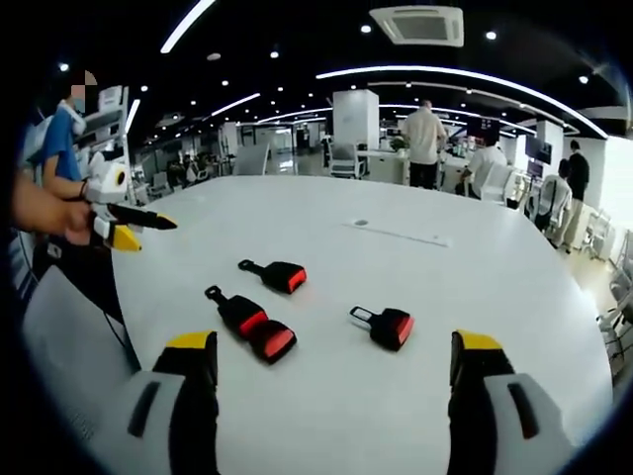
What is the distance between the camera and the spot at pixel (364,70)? The depth of the spot at pixel (364,70) is 10.7 ft.
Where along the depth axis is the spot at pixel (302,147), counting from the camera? In camera coordinates, the spot at pixel (302,147) has a depth of 18.9 ft.
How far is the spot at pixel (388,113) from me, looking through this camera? The spot at pixel (388,113) has a depth from the camera of 17.7 ft.
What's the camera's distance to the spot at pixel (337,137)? In camera coordinates, the spot at pixel (337,137) has a depth of 15.6 ft.
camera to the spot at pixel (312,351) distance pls The distance between the lens and the spot at pixel (312,351) is 0.8 ft.
